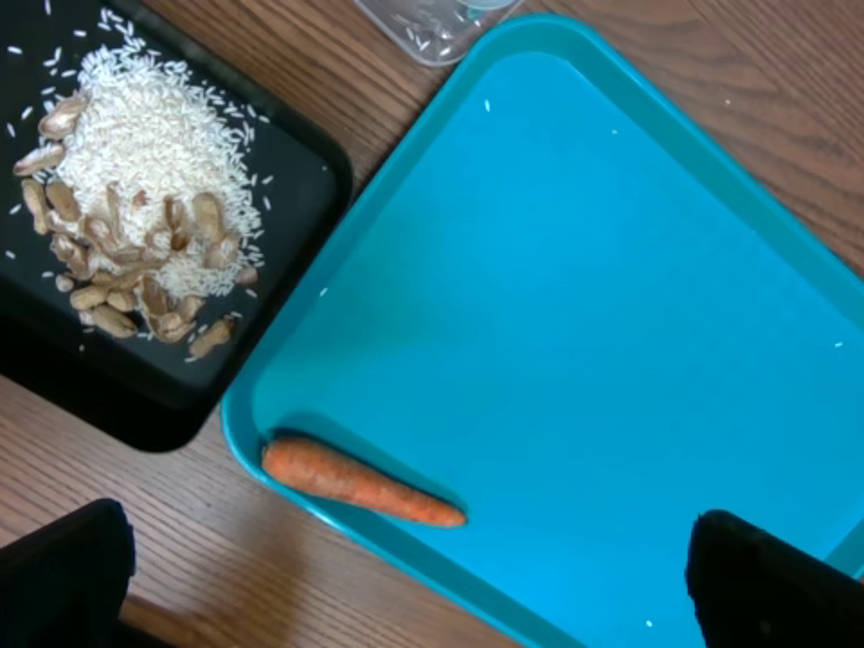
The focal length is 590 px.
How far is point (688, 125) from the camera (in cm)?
31.2
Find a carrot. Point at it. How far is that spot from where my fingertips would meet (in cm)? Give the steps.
Where the fingertips would meet: at (406, 533), depth ≈ 9.5 cm
Carrot: at (305, 465), depth ≈ 31.7 cm
Forward = object depth - fingertip depth = 31.7 - 9.5 = 22.2 cm
Right of the fingertips ≈ -5.7 cm
Down from the fingertips ≈ 4.2 cm
Distance = sqrt(forward^2 + right^2 + down^2) = sqrt(22.2^2 + (-5.7)^2 + 4.2^2) = 23.3 cm
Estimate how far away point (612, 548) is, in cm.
37.9
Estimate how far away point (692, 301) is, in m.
0.347
